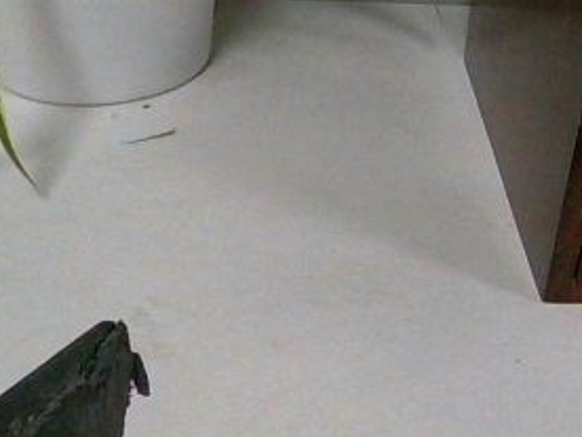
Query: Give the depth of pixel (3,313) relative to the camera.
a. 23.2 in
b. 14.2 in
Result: b.
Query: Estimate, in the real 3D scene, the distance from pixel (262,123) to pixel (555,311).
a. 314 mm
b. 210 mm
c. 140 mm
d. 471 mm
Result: b.
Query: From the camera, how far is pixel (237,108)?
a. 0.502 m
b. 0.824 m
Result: a.
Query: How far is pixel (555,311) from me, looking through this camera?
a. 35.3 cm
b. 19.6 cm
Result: a.
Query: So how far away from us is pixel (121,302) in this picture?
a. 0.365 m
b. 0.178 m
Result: a.
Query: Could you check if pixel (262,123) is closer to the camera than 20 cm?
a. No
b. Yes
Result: a.
